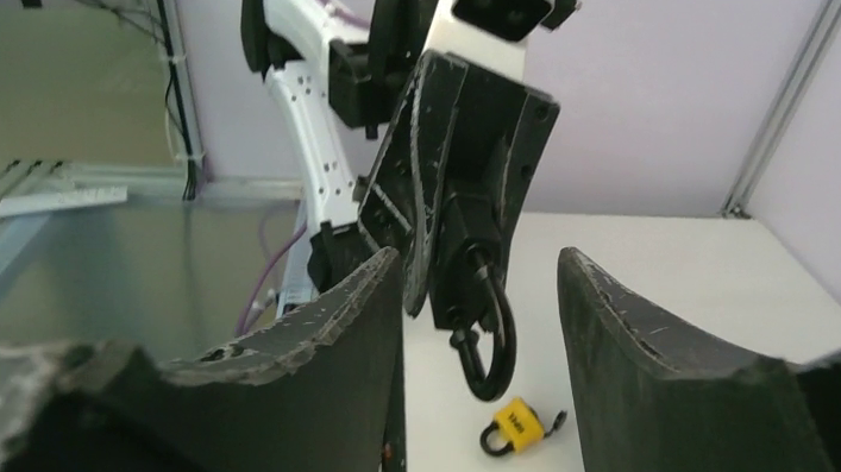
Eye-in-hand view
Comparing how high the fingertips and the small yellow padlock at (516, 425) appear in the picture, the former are higher.
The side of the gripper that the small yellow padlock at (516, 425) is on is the right.
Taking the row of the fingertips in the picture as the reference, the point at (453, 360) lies below it.
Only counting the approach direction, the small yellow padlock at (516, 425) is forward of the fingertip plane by 71 mm.
